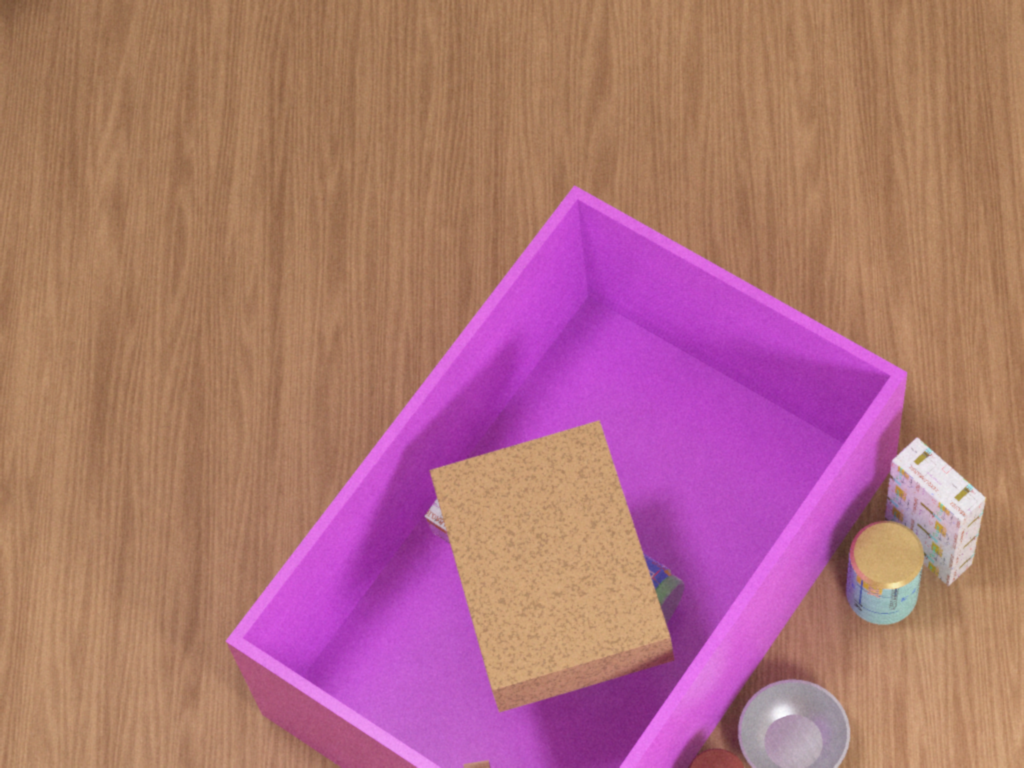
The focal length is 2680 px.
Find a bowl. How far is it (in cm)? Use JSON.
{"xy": [794, 727], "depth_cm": 273.5}
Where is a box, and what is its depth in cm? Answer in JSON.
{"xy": [935, 509], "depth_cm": 266.8}
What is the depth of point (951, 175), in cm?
300.5
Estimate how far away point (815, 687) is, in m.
2.720
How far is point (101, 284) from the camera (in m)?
3.028
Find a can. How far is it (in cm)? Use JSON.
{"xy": [884, 572], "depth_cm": 268.8}
